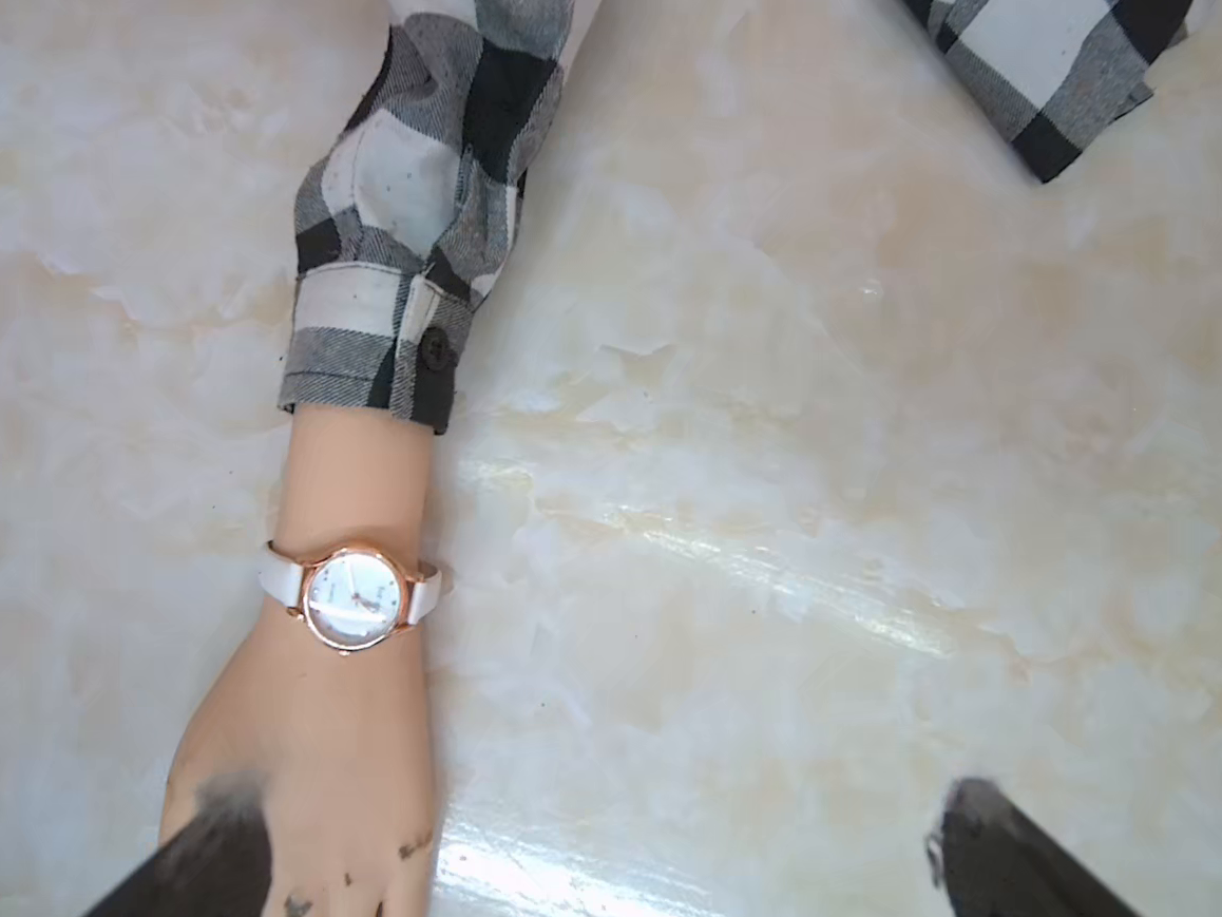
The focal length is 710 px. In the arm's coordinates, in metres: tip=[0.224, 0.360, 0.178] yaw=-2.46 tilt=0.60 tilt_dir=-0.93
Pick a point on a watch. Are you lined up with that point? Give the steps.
Watch: at (354, 599)
Going straight down, the gripper lands at: (579, 650)
Error right in the picture ≈ -0.070 m
Error up in the picture ≈ 0.020 m
Picture right, in the arm's axes = (cos(yaw), sin(yaw)) = (cos(-2.46), sin(-2.46)) = (-0.777, -0.630)
Picture up, in the arm's axes = (-sin(yaw), cos(yaw)) = (0.630, -0.777)
Move = error right · picture right + error up · picture up = -0.070 · (-0.777, -0.630) + 0.020 · (0.630, -0.777) = (0.067, 0.029) m
Target = tip + move = (0.224, 0.360) + (0.067, 0.029) = (0.291, 0.389) m
Length of the move = √(0.067² + 0.029²) = 0.073 m
Lined up (within 0.02 m)? 0.073 ≥ 0.02, so no
